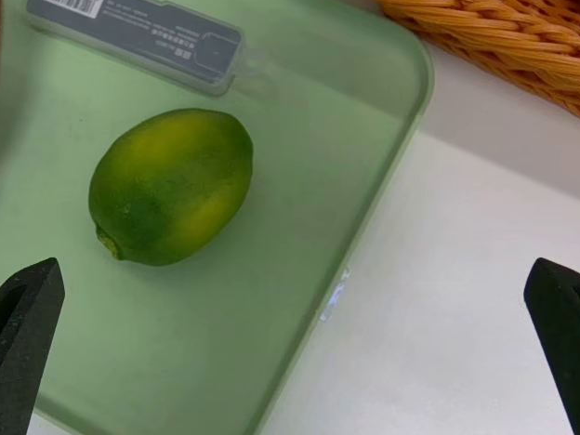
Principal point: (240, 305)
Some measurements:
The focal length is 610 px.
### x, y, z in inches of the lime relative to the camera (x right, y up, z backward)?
-1.2, 2.2, -10.6

